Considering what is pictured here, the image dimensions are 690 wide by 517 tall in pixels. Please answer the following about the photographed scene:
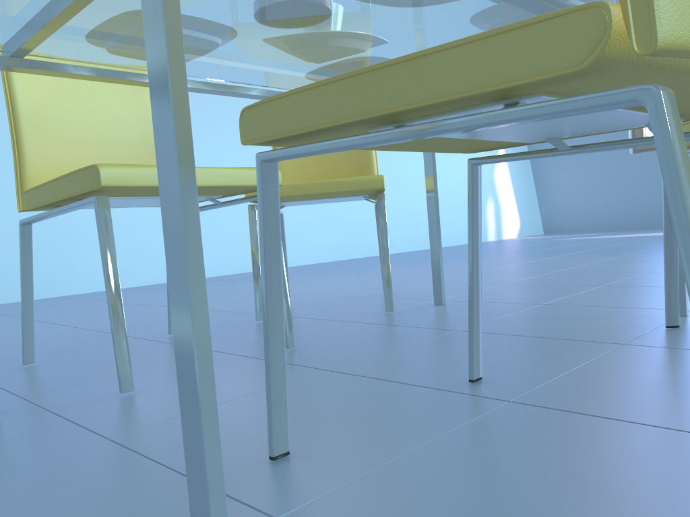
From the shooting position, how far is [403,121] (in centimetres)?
52

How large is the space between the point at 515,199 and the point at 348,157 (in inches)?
171

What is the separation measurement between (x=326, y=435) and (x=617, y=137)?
578 centimetres

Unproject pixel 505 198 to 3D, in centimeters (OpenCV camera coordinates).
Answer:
(158, -59, 589)

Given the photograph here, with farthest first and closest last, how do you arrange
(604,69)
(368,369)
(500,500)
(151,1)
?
(368,369) → (500,500) → (151,1) → (604,69)

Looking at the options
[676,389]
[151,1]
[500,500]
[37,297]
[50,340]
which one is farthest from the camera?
[37,297]

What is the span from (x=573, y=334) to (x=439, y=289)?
58cm

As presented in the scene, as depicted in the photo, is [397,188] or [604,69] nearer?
[604,69]

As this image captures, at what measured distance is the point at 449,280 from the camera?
93.9 inches

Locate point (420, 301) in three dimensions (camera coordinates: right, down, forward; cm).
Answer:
(23, 13, 183)

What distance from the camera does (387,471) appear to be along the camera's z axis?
1.95 ft

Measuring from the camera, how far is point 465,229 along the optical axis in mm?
5424

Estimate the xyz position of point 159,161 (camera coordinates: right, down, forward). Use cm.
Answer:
(-14, -7, 46)

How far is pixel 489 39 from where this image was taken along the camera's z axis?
0.41m

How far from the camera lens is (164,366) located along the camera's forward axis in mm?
1179

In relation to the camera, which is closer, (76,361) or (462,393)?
(462,393)

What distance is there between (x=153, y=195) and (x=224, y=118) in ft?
9.15

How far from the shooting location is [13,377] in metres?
1.18

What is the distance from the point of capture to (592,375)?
2.87 feet

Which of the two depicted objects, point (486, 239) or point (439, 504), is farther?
point (486, 239)

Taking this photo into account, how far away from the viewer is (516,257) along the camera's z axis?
332 cm

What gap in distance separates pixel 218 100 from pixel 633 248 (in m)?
2.61

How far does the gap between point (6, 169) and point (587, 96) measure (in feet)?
10.6
